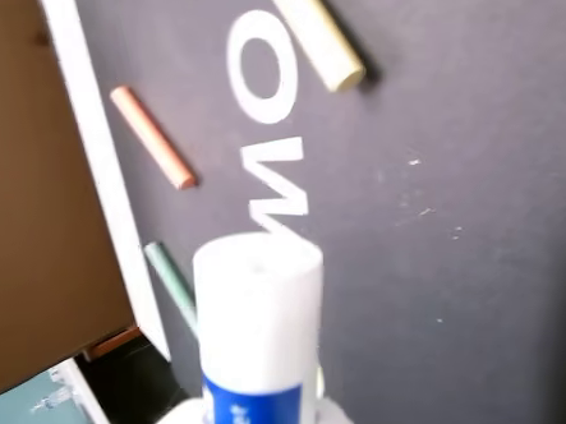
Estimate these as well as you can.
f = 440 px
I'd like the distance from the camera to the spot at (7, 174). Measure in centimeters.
44.5 centimeters
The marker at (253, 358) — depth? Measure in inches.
3.1 inches
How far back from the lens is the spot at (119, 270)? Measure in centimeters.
55.1 centimeters
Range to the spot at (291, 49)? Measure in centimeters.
14.2 centimeters
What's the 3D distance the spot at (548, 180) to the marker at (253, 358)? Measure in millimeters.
70 millimeters
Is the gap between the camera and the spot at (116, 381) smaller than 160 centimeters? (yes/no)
No
